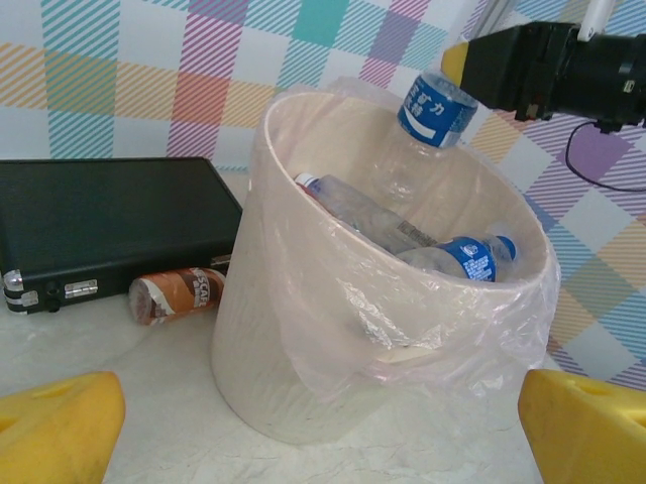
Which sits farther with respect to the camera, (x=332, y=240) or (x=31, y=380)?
(x=31, y=380)

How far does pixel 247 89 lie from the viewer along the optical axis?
698mm

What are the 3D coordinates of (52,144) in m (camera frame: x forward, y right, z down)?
(0.604, -0.407, -0.152)

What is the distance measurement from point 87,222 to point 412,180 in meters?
0.385

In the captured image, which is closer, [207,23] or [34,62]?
[34,62]

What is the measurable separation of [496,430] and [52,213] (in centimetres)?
63.8

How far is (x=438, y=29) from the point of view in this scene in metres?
0.804

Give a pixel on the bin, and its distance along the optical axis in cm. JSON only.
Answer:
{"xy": [304, 334], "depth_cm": 26.9}

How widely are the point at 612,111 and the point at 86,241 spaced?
1.651 ft

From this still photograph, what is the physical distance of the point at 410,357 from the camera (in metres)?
0.256

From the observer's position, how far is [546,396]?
0.083 metres

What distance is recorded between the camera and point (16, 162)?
48.7 centimetres

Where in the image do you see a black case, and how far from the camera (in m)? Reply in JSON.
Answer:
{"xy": [102, 216], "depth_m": 0.477}

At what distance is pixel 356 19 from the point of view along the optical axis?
27.56 inches

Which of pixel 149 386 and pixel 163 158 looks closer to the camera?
pixel 149 386

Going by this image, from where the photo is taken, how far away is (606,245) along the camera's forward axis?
70.8cm

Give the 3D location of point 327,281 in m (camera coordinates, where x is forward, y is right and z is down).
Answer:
(0.247, 0.006, 0.024)

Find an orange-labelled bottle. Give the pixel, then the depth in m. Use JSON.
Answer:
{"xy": [180, 292], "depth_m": 0.441}

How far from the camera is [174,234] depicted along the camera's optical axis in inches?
19.67

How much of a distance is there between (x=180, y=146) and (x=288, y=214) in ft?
1.768
